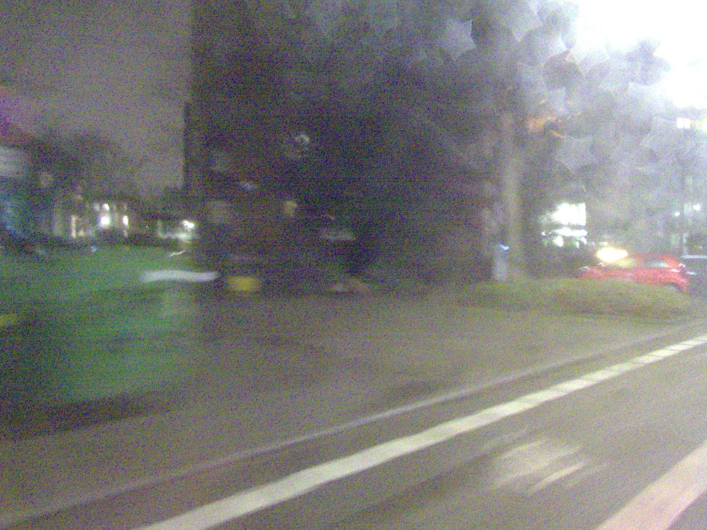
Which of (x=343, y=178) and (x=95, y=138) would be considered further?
(x=95, y=138)

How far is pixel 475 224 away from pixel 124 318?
2129cm

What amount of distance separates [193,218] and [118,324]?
31796 mm

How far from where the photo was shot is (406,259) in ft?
53.1

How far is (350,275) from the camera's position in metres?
16.5

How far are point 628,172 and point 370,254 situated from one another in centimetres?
4624

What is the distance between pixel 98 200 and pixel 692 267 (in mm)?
82551

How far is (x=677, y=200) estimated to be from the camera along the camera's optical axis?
54311mm

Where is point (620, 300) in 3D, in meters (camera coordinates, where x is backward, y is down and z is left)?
(-10.44, 0.79, -6.11)

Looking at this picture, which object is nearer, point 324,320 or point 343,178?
point 324,320

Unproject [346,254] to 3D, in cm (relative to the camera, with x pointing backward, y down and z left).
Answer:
(-1704, -35, 23)

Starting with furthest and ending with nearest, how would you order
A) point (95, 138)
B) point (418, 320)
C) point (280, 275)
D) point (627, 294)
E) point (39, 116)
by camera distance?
point (95, 138), point (280, 275), point (627, 294), point (418, 320), point (39, 116)

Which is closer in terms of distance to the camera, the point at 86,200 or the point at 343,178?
the point at 343,178

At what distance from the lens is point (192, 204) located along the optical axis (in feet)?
122

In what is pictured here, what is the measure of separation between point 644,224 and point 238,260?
155 feet

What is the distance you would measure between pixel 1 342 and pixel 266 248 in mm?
17637

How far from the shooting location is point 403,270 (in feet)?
53.1

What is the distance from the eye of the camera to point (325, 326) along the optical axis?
30.1 feet

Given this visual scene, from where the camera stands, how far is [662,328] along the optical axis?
936 cm

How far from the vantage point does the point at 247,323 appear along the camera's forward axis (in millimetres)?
9450

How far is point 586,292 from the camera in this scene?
10881 mm

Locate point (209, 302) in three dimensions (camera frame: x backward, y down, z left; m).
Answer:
(-12.55, 0.91, 3.69)

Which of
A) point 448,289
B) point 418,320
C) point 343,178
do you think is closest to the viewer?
point 418,320
